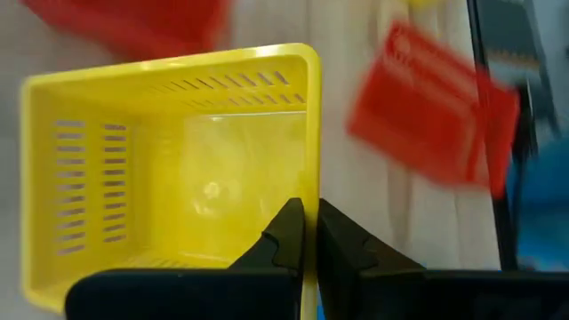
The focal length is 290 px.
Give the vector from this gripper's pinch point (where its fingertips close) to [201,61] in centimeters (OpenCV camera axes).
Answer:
(-4.3, -5.8, 0.1)

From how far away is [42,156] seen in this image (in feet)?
0.449

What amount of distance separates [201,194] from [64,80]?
86 mm

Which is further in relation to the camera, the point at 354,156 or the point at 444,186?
the point at 444,186

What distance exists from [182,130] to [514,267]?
363 millimetres

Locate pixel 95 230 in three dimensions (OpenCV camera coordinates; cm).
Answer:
(-10.6, 3.8, 15.8)

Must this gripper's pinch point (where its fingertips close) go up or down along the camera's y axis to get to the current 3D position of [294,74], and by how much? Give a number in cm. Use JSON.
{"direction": "up", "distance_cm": 5.4}

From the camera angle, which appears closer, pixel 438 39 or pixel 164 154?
pixel 164 154

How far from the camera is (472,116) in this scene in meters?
0.328

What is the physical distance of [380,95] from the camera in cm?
31.5

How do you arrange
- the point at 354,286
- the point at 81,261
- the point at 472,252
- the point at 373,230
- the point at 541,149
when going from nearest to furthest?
the point at 354,286, the point at 81,261, the point at 373,230, the point at 472,252, the point at 541,149

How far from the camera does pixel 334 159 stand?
0.939ft

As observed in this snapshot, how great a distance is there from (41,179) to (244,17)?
0.783 feet

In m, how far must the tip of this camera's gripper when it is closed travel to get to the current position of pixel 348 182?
0.182

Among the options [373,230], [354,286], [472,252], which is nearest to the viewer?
[354,286]

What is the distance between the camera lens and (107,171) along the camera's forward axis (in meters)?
0.165

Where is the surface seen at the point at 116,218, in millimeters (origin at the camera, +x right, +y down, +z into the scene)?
(-100, 33, 168)

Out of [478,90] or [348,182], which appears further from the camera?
[478,90]

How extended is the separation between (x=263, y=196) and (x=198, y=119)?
6.1 cm

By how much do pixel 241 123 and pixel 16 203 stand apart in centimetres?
18.7

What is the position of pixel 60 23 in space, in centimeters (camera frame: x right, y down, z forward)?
(-18.8, -11.6, 23.7)

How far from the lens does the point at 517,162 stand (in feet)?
1.132

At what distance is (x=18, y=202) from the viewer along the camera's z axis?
21.1 centimetres

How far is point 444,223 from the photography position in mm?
302

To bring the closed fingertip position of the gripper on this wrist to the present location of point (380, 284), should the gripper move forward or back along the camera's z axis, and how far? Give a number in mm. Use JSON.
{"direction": "back", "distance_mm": 60}

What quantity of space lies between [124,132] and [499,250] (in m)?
0.377

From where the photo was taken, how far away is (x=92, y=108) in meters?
0.158
